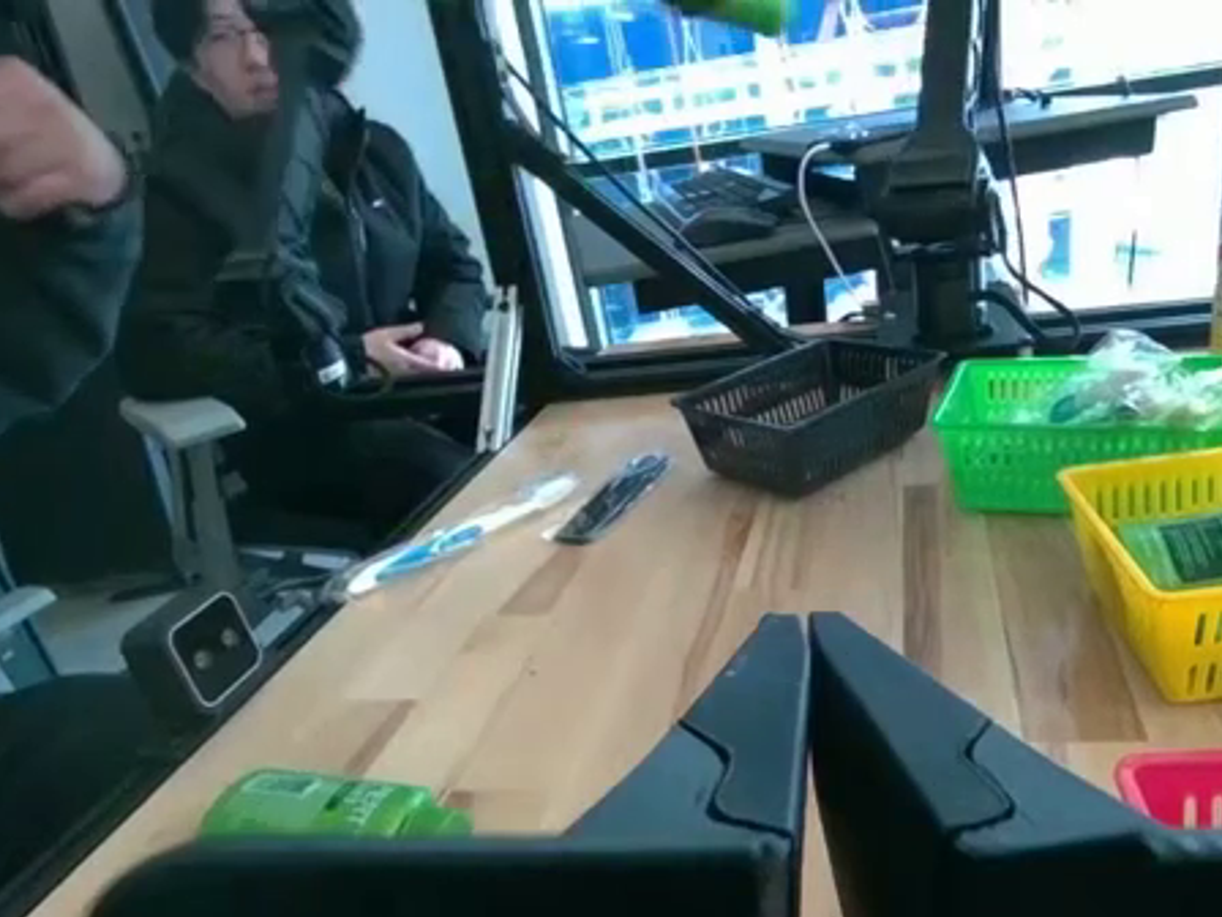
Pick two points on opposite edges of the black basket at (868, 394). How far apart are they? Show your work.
True span ~ 17.4 cm
Edge pixels: (704, 461), (940, 361)
Span in the image = sqrt((940 - 704)**2 + (461 - 361)**2) = 256 px
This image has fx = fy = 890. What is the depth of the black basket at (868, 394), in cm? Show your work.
Distance = focal length * true span / span in the image = 890 * 17.4 / 256 = 60.5 cm
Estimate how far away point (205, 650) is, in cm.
41.5
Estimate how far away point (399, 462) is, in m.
0.896
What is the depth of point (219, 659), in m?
0.423
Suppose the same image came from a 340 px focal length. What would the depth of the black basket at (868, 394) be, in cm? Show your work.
Distance = focal length * true span / span in the image = 340 * 17.4 / 256 = 23.1 cm
